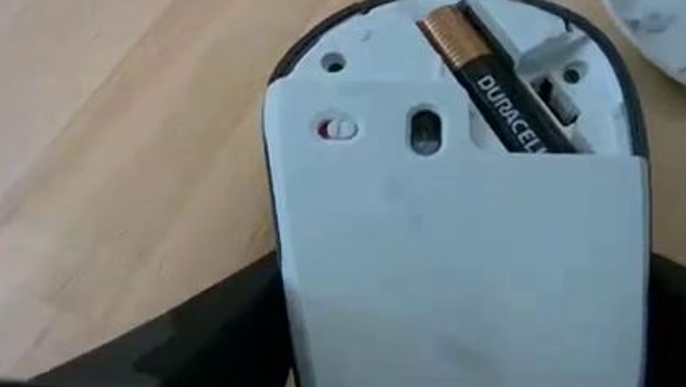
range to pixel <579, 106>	85mm
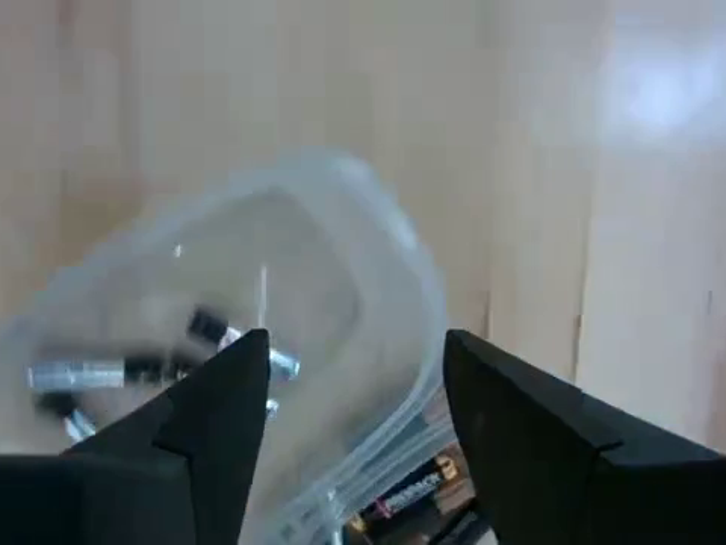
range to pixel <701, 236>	256mm
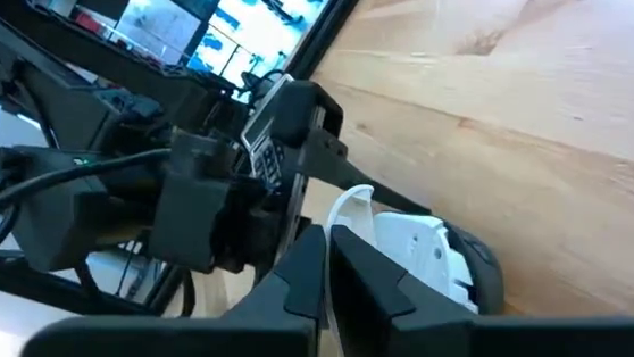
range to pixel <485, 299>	168mm
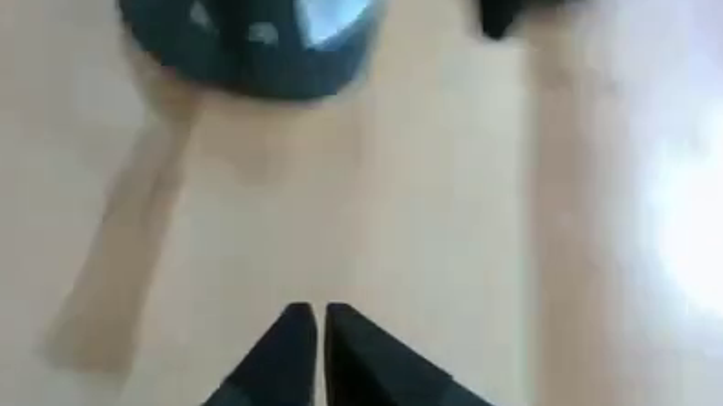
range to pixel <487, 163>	181mm
